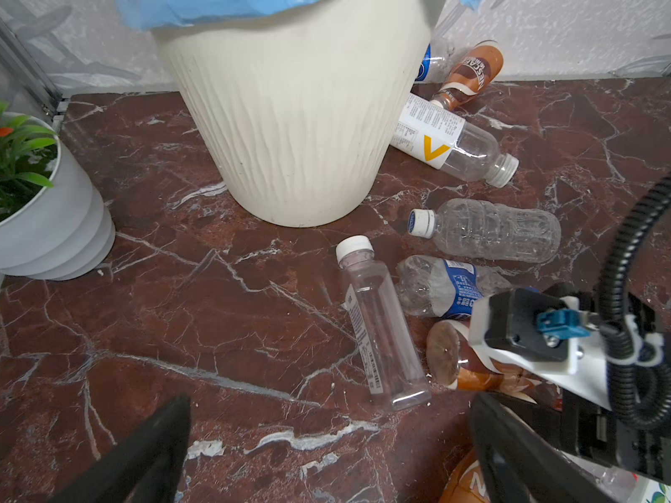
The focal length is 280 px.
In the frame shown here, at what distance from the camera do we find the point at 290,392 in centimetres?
28.1

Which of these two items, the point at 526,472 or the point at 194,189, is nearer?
the point at 526,472

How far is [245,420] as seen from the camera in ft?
0.88

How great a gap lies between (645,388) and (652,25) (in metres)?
0.73

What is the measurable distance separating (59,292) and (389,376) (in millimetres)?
355

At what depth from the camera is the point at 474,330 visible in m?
0.18

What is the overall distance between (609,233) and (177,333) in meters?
0.57

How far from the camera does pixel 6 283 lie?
0.30 m

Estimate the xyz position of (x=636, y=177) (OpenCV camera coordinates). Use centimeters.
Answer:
(47.3, -11.0, 45.4)

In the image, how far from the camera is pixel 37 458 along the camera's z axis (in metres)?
0.24

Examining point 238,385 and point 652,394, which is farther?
point 238,385

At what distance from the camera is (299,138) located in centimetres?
22.6

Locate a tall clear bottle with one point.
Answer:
(381, 331)

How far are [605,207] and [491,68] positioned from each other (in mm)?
259

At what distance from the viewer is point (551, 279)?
36.3 centimetres

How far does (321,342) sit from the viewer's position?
1.000 feet

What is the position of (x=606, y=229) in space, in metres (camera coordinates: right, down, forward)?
(0.380, -0.028, 0.404)

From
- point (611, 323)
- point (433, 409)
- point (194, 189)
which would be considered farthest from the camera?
point (194, 189)
